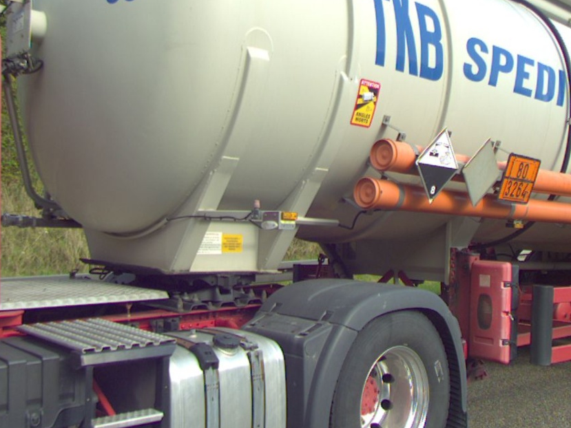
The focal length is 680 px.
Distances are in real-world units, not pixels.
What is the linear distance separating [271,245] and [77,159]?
121cm

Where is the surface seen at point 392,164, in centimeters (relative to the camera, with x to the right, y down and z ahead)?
(57, -26, 378)

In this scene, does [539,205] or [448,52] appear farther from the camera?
[539,205]

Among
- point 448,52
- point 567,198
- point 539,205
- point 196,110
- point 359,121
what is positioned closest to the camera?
point 196,110

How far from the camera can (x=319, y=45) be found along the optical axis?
3516 mm

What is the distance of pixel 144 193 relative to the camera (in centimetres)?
346

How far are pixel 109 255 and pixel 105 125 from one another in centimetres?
92

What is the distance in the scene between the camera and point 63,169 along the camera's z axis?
379cm

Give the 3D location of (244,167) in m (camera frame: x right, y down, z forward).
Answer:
(-0.21, -0.23, 3.51)

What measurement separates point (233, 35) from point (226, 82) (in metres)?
0.21

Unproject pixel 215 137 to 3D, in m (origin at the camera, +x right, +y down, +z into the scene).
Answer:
(-0.34, -0.35, 3.27)

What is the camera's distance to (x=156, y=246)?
3804 millimetres

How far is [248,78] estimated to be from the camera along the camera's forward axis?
3.26m

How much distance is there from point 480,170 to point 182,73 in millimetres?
1989

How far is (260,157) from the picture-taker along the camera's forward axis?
3524 mm

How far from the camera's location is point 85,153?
11.7 feet

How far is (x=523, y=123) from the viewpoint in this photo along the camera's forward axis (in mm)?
4947

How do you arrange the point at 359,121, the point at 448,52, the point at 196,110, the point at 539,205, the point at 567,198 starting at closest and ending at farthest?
the point at 196,110 → the point at 359,121 → the point at 448,52 → the point at 539,205 → the point at 567,198

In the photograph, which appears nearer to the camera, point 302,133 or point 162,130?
point 162,130

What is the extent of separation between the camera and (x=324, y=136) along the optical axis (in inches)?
147

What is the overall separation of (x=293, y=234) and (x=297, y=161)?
0.50 m

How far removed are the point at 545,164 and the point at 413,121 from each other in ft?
5.56

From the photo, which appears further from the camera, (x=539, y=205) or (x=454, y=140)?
(x=539, y=205)
